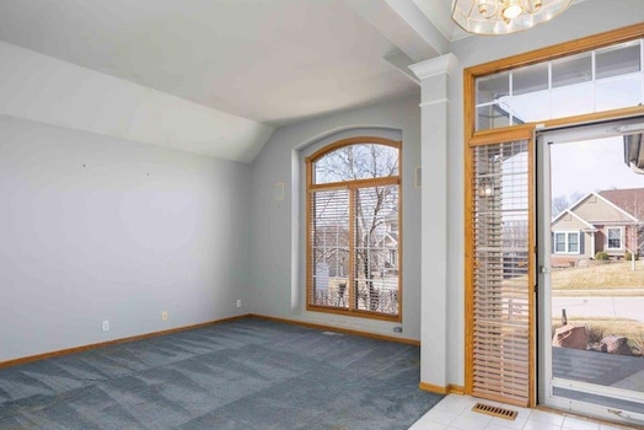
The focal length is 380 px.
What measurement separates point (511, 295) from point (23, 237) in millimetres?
5016

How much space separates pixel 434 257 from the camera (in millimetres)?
3286

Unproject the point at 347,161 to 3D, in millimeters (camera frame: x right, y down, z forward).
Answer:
(397, -806, 5811)

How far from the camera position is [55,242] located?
4634 millimetres

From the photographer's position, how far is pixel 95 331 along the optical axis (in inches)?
193

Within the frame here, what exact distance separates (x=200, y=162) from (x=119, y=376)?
11.0ft

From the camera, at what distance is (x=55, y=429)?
2.78 m

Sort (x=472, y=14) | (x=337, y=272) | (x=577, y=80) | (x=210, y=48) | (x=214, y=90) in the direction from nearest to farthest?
1. (x=472, y=14)
2. (x=577, y=80)
3. (x=210, y=48)
4. (x=214, y=90)
5. (x=337, y=272)

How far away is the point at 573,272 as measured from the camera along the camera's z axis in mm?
2847

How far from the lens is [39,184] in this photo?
179 inches

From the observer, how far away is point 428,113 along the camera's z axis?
3.39 m

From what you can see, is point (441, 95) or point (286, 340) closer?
point (441, 95)

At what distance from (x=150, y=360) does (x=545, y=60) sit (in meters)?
4.83

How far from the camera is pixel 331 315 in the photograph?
570cm

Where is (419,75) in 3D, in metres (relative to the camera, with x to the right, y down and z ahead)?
(0.89, -1.26, 3.44)

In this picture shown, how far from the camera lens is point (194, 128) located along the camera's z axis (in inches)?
223

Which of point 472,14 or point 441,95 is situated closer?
point 472,14

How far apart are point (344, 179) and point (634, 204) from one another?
375 centimetres

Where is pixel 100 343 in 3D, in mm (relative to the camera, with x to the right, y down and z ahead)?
(-2751, 1610, 4915)

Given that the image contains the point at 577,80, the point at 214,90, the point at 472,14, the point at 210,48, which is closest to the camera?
the point at 472,14

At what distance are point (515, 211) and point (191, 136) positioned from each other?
15.0ft

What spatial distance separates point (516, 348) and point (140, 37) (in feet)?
13.8

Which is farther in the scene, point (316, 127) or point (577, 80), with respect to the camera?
point (316, 127)
